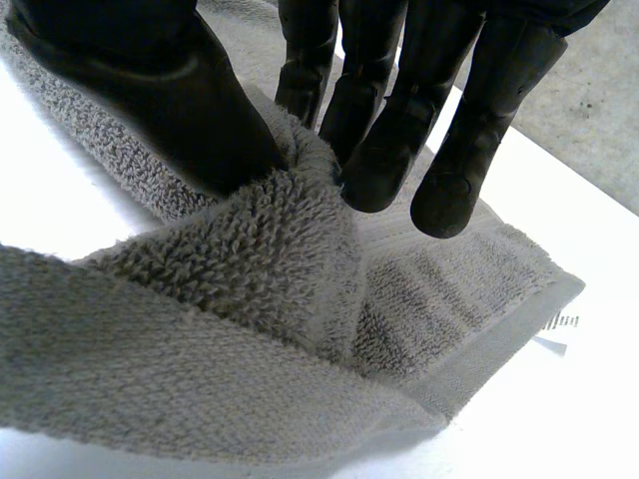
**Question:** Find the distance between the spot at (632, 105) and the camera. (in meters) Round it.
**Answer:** 0.51 m

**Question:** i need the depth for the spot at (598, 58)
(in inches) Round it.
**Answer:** 20 in

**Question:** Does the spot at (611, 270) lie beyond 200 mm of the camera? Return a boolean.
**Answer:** true

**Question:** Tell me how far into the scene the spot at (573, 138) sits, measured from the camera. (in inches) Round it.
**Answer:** 22 in

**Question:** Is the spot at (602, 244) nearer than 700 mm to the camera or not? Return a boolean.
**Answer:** true

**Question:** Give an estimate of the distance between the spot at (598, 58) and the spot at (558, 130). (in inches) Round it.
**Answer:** 4 in

